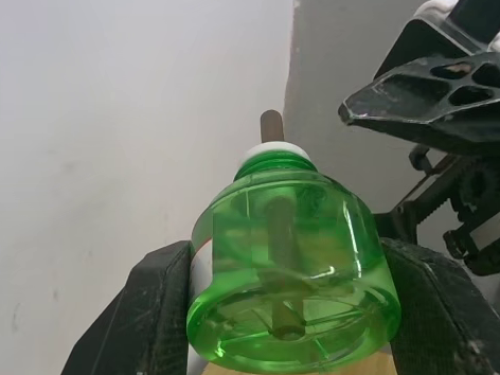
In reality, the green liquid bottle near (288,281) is 3.8 centimeters wide.
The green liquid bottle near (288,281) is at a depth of 7.2 centimeters.
